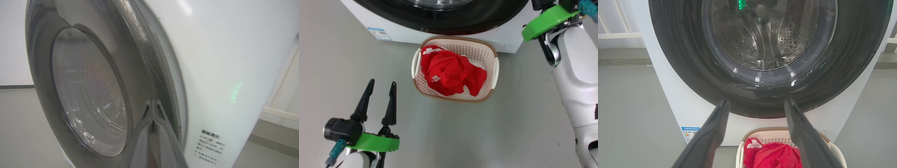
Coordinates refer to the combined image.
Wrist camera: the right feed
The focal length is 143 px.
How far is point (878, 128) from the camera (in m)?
0.658
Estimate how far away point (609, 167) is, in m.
0.497
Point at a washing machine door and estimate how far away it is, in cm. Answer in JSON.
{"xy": [771, 95], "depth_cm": 38.5}
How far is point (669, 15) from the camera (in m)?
0.271
